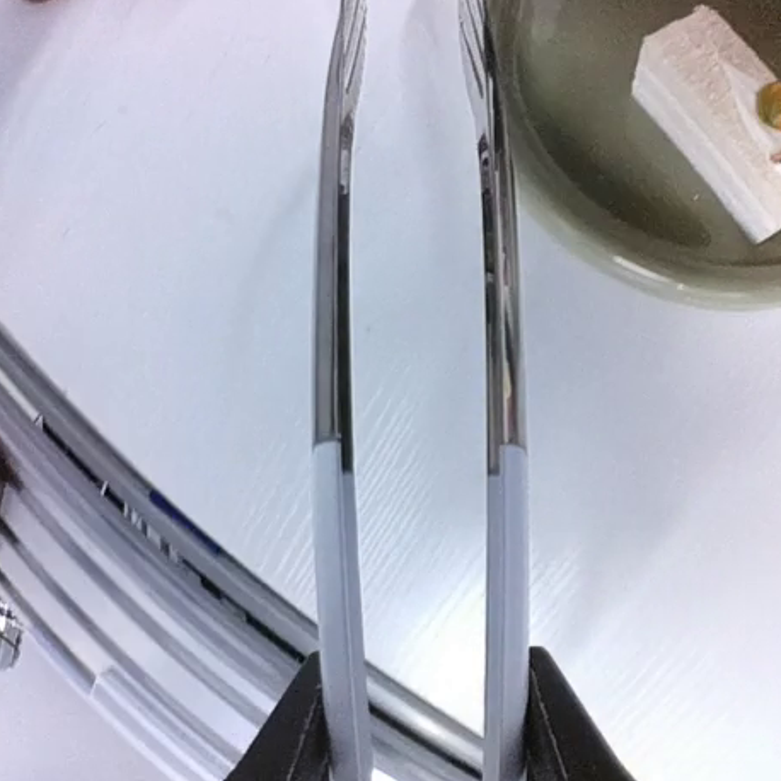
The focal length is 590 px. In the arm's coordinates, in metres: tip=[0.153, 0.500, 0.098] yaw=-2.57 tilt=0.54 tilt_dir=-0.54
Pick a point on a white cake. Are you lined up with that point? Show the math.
White cake: pixel (701, 79)
Where the gripper would land: (505, 540)
Error right in the picture ~ 0.064 m
Error up in the picture ~ 0.134 m
Picture right, in the arm's axes = (cos(yaw), sin(yaw)) = (cos(-2.57), sin(-2.57)) = (-0.841, -0.541)
Picture up, in the arm's axes = (-sin(yaw), cos(yaw)) = (0.541, -0.841)
Move = error right * picture right + error up * picture up = 0.064 * (-0.841, -0.541) + 0.134 * (0.541, -0.841) = (0.019, -0.147) m
Target = tip + move = (0.153, 0.500) + (0.019, -0.147) = (0.172, 0.353) m
Length of the move = sqrt(0.019**2 + (-0.147)**2) = 0.148 m
Lined up (within 0.02 m)? 0.148 >= 0.02, so no
